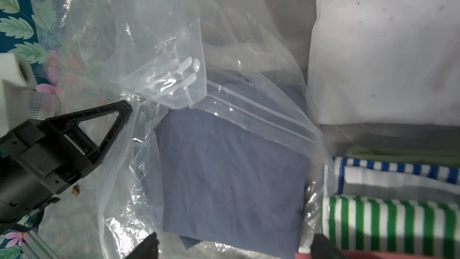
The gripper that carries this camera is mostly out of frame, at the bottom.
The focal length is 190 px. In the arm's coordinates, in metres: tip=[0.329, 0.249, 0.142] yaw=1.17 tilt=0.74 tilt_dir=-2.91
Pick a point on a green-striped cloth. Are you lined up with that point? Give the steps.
Green-striped cloth: pixel (448, 231)
Going straight down, the gripper lands at: (274, 208)
Error right in the image: about 0.108 m
Error up in the image: about 0.002 m
Image right, in the arm's axes = (cos(yaw), sin(yaw)) = (cos(1.17), sin(1.17)) = (0.390, 0.921)
Image up, in the arm's axes = (-sin(yaw), cos(yaw)) = (-0.921, 0.390)
Move = error right * image right + error up * image up = 0.108 * (0.390, 0.921) + 0.002 * (-0.921, 0.390) = (0.040, 0.100) m
Target = tip + move = (0.329, 0.249) + (0.040, 0.100) = (0.369, 0.349) m
Distance to move = sqrt(0.040^2 + 0.100^2) = 0.108 m
Lined up (within 0.02 m)? 0.108 >= 0.02, so no
